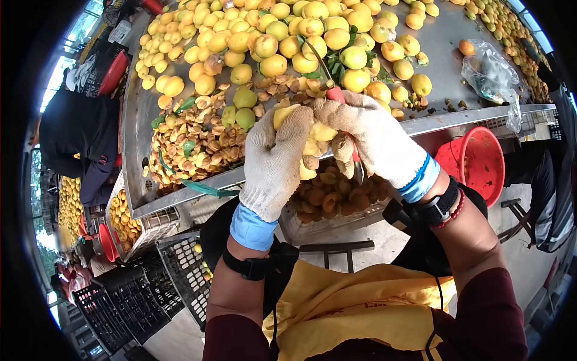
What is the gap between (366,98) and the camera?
0.191m

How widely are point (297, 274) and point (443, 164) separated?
2.214 feet

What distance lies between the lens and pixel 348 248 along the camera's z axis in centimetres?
73.8

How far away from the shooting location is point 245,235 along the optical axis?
8.20 inches

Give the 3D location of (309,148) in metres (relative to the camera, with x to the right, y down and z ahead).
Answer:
(0.005, -0.040, 0.201)

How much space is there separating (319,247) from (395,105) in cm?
60.7

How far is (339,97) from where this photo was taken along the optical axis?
190mm

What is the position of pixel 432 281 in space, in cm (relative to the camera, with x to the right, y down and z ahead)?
(23.5, 17.8, 24.7)

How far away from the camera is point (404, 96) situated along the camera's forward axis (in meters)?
0.287

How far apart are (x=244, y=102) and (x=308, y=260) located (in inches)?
26.97

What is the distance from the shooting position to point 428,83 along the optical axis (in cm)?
26.7

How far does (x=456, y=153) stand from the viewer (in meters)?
0.488

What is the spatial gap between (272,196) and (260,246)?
73 mm

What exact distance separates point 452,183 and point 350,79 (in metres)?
0.238

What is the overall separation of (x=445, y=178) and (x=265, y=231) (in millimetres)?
230

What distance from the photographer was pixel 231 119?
326 mm

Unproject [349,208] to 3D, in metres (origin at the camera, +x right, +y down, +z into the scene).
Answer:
(0.137, 0.076, 0.565)

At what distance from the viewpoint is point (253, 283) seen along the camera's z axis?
0.758ft
